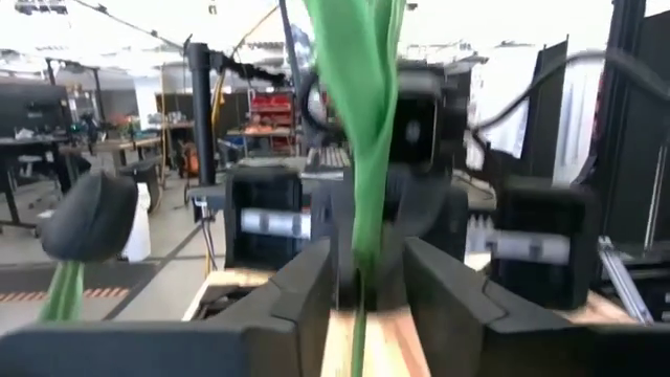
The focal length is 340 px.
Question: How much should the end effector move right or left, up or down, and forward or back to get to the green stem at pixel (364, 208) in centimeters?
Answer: 0.2 centimeters left, then 1.4 centimeters up, then 0.2 centimeters forward

